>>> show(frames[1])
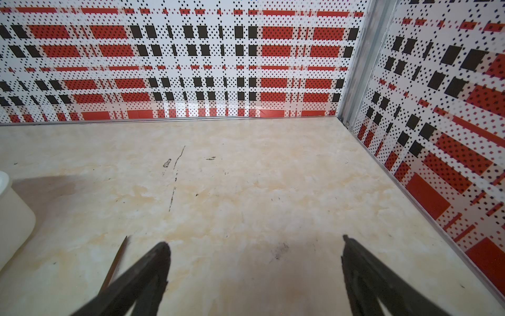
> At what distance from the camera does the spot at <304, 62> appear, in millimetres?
424
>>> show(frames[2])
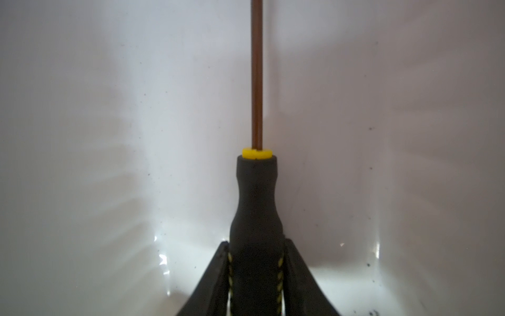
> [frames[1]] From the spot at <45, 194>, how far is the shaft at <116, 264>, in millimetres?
194
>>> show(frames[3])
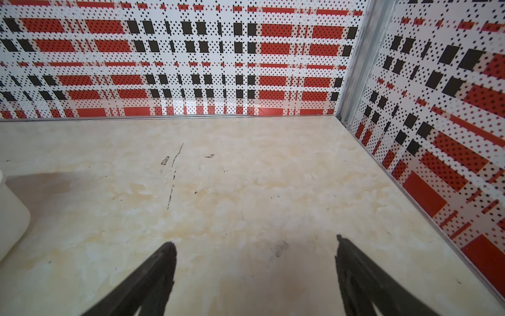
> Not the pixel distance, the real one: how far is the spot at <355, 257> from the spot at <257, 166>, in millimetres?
239
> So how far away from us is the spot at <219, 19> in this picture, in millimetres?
374
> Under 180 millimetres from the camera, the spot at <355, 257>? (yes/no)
yes
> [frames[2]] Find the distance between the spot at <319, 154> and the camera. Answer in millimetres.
91
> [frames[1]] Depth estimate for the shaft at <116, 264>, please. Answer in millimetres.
193
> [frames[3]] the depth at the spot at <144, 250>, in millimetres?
200
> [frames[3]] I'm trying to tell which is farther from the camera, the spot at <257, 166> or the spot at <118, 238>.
spot at <257, 166>
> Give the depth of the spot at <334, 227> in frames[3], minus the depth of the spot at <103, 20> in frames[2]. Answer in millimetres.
130
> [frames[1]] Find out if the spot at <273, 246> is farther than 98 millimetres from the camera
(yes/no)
yes
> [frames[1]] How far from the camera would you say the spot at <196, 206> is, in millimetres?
253
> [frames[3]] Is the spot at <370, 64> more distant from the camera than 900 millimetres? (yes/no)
no
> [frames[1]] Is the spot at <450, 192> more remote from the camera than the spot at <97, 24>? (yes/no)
no
